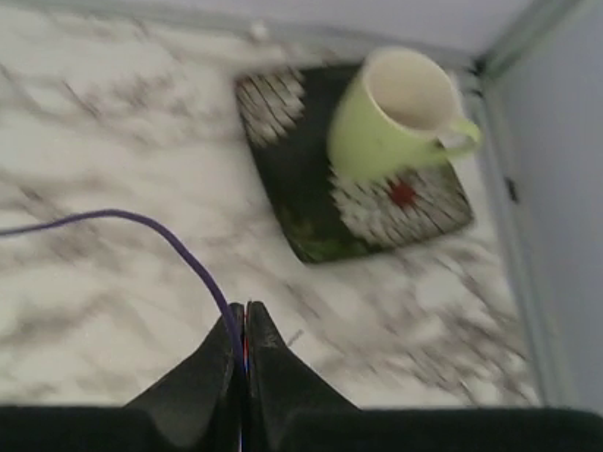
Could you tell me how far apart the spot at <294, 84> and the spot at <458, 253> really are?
roughly 22.4cm
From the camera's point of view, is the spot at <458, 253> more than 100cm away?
no
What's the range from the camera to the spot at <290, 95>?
roughly 54.8cm
